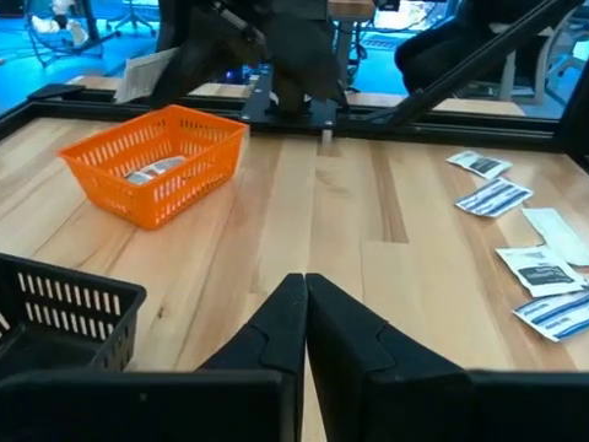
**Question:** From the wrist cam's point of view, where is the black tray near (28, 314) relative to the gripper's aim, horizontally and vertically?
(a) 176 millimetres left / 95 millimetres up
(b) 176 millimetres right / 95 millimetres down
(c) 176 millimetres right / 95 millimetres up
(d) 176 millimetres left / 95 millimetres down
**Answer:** (d) 176 millimetres left / 95 millimetres down

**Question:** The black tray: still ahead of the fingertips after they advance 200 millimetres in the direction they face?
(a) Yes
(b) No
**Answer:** (b) No

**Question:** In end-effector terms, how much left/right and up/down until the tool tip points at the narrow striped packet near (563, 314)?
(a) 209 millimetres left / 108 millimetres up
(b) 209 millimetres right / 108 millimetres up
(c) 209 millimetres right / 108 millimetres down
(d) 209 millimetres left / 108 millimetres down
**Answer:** (c) 209 millimetres right / 108 millimetres down

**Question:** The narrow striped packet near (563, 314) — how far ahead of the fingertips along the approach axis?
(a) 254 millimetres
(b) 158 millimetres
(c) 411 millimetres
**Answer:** (b) 158 millimetres

